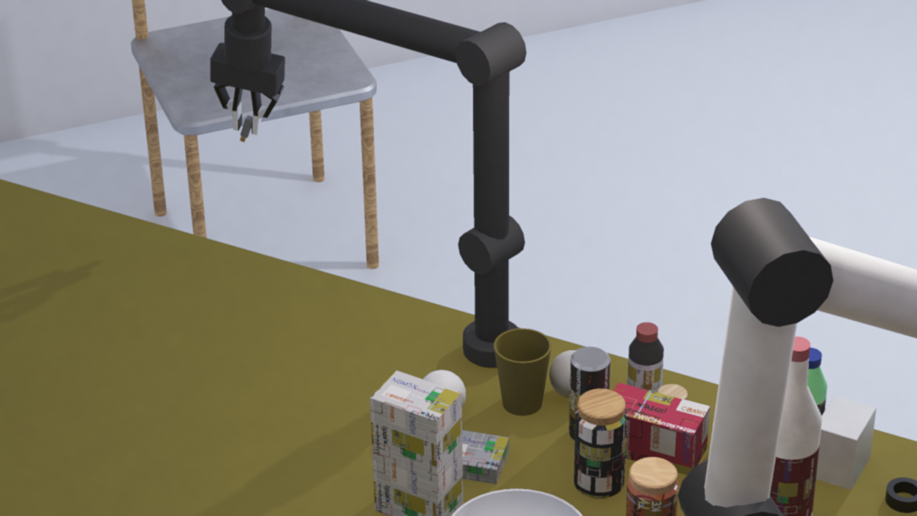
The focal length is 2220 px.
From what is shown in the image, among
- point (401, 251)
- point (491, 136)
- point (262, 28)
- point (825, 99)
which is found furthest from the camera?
point (825, 99)

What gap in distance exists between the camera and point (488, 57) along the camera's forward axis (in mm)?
2861

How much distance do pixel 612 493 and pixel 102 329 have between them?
2.689 ft

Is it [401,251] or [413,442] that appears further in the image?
[401,251]

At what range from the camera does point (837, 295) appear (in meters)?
2.424

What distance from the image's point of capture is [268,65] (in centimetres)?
329.0

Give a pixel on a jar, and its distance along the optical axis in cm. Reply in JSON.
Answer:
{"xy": [599, 443], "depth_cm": 285.8}

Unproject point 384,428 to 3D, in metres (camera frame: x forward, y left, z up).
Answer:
(2.812, 0.094, -0.216)

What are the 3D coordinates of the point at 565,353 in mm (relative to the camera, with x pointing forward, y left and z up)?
(3073, -148, -133)

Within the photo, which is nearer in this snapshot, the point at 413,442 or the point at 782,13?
the point at 413,442

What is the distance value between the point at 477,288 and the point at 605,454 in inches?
14.01

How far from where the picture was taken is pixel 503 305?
3.116m

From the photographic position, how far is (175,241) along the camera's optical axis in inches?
134.89

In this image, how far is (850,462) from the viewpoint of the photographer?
2.902 meters

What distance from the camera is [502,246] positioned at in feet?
9.998

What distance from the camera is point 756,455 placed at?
2518 millimetres

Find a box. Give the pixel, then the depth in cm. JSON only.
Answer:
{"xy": [664, 427], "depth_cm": 292.6}

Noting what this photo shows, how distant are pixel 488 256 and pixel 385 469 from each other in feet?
1.172

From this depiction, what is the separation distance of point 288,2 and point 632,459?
2.629 ft
